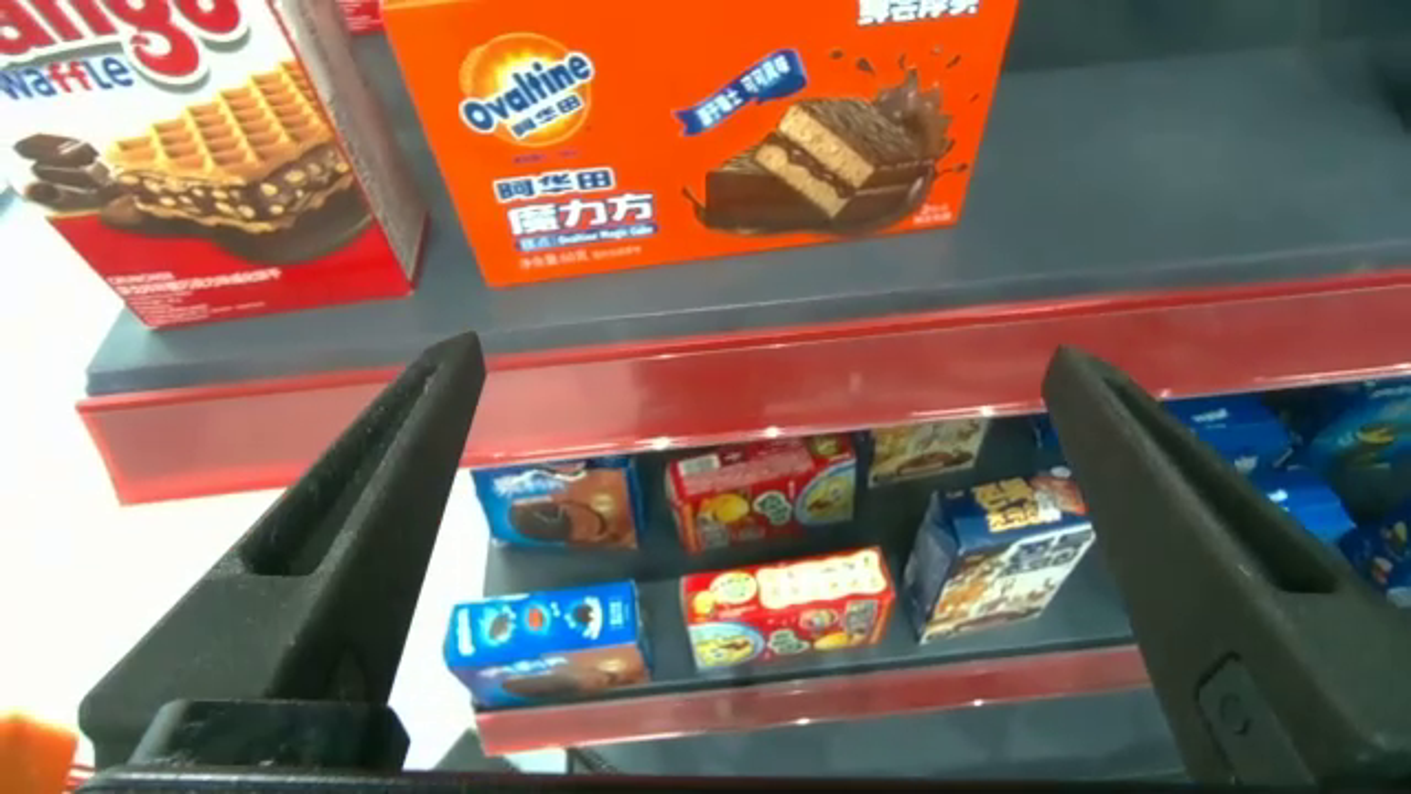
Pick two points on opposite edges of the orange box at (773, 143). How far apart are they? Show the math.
Real span ~ 17.5 cm
Edges: (431, 143), (979, 143)
Span in pixels = 979 - 431 = 548 px
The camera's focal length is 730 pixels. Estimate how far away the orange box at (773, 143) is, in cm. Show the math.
Distance = focal length * real span / span in pixels = 730 * 17.5 / 548 = 23.3 cm
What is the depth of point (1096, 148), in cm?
29.6
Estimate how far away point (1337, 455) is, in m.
0.606
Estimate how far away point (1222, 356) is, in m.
0.254
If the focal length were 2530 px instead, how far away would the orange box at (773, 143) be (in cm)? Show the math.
Distance = focal length * real span / span in pixels = 2530 * 17.5 / 548 = 80.8 cm
